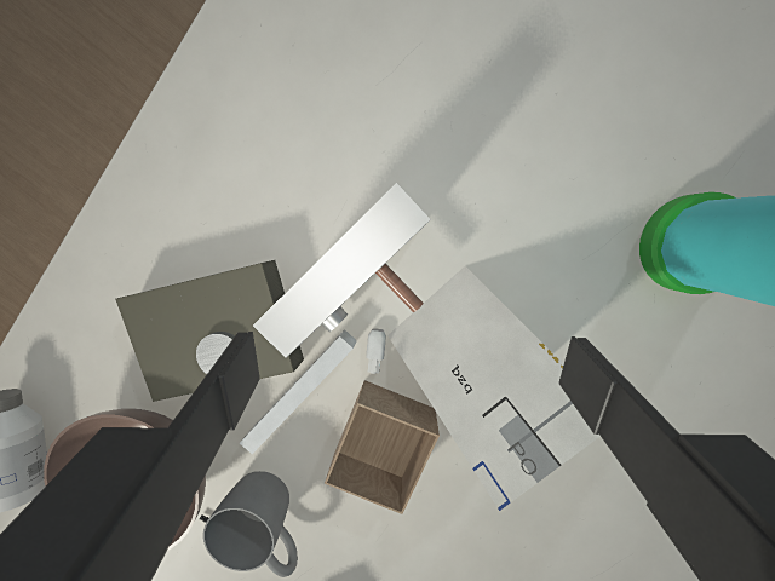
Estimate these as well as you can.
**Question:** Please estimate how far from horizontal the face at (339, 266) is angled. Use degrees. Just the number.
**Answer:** 0

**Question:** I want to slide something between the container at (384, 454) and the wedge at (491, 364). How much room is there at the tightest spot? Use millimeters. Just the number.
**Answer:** 18

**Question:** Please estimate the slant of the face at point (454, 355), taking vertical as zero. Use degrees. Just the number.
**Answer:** 46

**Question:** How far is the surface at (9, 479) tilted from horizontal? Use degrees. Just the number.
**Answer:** 45

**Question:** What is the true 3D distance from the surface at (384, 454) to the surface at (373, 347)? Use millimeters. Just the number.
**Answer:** 125

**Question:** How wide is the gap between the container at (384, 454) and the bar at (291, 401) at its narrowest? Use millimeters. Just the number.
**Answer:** 34

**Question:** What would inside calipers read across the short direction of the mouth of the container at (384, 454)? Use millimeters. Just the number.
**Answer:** 76

